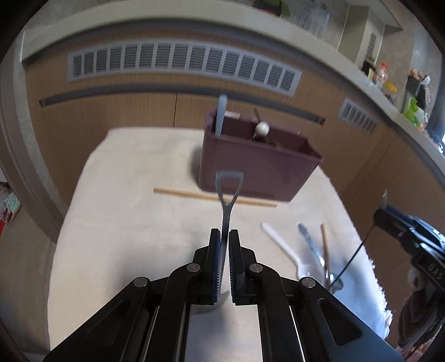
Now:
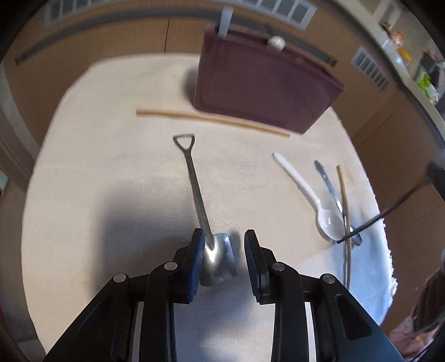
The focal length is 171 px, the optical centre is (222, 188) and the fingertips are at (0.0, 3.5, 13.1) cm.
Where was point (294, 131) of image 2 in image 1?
[282, 200]
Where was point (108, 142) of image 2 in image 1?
[133, 213]
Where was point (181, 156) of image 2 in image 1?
[190, 232]
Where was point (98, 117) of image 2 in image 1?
[122, 188]
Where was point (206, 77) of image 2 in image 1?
[207, 166]
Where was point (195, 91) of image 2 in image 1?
[199, 174]
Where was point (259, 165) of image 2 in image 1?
[249, 235]
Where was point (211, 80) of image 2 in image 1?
[211, 169]
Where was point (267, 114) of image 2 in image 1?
[257, 190]
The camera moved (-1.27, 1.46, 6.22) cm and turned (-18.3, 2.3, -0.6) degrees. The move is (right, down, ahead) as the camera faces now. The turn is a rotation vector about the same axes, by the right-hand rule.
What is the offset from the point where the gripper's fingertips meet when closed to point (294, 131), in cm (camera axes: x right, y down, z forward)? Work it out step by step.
Match in image 1: (282, 200)
Lens distortion: too large to triangulate
Estimated depth: about 23.2 cm
Right of the camera: about 10.9 cm
Down from the camera: about -8.6 cm
Offset = (right, down, depth) - fingertips = (10.9, -8.6, 23.2) - (0.0, 3.5, 13.1) = (10.9, -12.1, 10.1) cm
If I closed now, would that point be between the fingertips? no
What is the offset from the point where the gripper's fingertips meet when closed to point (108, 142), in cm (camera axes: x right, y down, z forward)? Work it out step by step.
Match in image 1: (133, 213)
Lens distortion: too large to triangulate
Estimated depth: about 15.0 cm
Right of the camera: about -12.3 cm
Down from the camera: about -4.9 cm
Offset = (right, down, depth) - fingertips = (-12.3, -4.9, 15.0) - (0.0, 3.5, 13.1) = (-12.3, -8.4, 1.9) cm
If I closed now, would that point be between the fingertips? no
